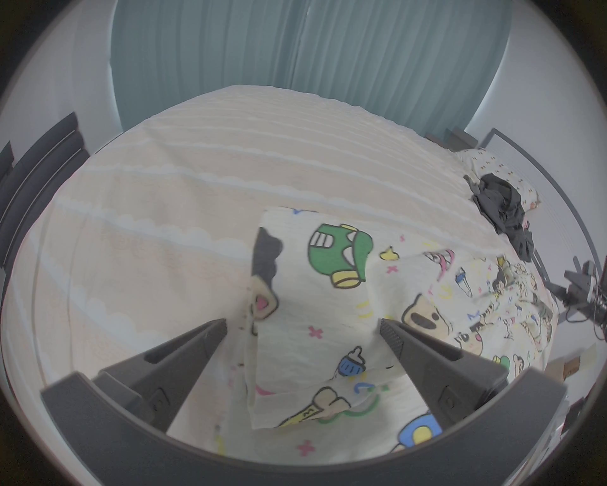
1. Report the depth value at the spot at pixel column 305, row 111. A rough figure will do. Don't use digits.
four hundred seven millimetres
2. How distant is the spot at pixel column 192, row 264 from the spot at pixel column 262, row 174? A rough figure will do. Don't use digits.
one hundred nineteen millimetres
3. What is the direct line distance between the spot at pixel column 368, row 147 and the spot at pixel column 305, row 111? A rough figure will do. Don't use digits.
two hundred fifty-one millimetres
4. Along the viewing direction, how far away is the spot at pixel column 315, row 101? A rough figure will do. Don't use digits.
five hundred ninety-five millimetres
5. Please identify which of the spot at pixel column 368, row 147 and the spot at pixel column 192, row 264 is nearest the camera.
the spot at pixel column 192, row 264
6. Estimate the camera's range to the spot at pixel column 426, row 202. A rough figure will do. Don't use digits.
two hundred twenty-four millimetres
